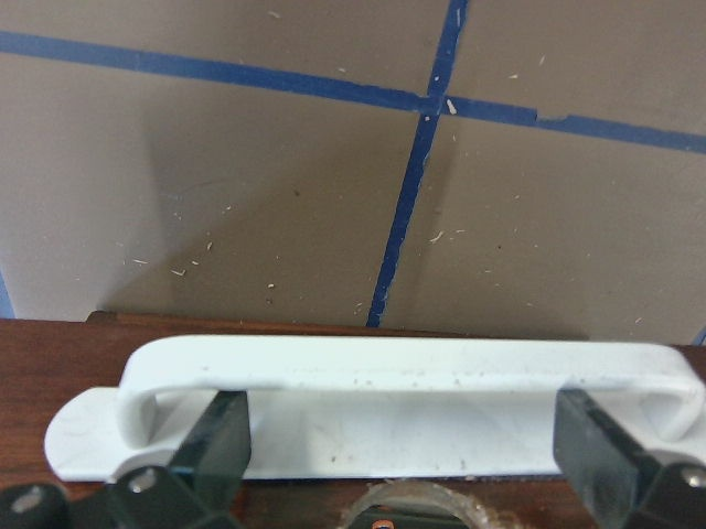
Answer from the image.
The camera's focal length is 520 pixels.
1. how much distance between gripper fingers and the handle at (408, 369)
25 mm.
